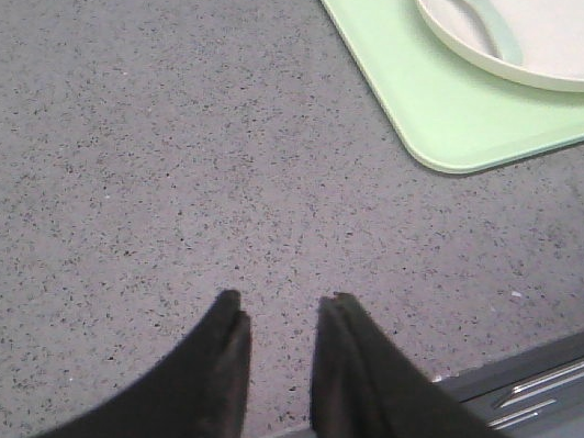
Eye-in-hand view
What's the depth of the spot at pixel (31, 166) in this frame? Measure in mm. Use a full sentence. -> The spot at pixel (31, 166) appears at a camera distance of 365 mm.
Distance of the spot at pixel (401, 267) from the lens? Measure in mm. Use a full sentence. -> The spot at pixel (401, 267) lies at roughly 323 mm from the camera.
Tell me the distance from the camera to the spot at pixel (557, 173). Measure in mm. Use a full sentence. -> The camera is separated from the spot at pixel (557, 173) by 360 mm.
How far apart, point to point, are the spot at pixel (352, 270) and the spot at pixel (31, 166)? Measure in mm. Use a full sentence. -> A straight line from the spot at pixel (352, 270) to the spot at pixel (31, 166) would be 226 mm long.
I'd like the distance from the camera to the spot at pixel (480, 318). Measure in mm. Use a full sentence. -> Along the camera's viewing axis, the spot at pixel (480, 318) is 306 mm out.
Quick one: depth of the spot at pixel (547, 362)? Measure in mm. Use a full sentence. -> The camera sees the spot at pixel (547, 362) at a depth of 317 mm.
